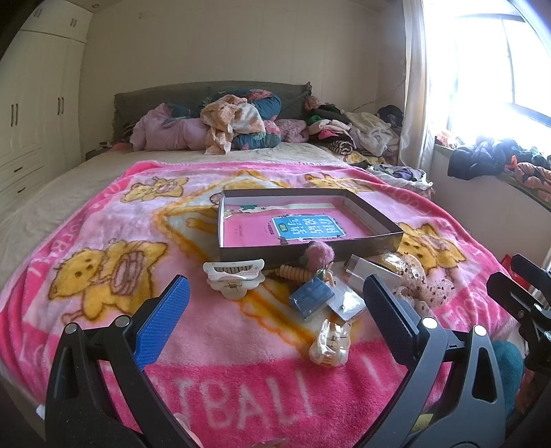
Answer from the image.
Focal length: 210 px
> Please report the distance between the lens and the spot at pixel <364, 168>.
roughly 165.9 centimetres
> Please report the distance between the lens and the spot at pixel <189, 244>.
roughly 32.7 centimetres
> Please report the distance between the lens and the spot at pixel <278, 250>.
roughly 27.4 centimetres
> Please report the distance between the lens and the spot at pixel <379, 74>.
roughly 193.6 centimetres
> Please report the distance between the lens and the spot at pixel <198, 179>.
roughly 63.4 centimetres
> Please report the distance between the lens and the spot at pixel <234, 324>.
roughly 20.5 centimetres
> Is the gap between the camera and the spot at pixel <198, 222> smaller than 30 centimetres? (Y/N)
N
